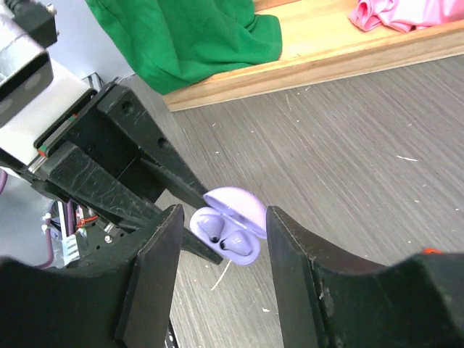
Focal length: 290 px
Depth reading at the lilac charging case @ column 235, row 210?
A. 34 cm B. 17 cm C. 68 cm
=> B. 17 cm
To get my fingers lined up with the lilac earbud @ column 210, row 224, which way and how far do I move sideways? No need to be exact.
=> Left by 1 cm
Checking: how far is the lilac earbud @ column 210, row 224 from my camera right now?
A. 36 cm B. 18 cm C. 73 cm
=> B. 18 cm
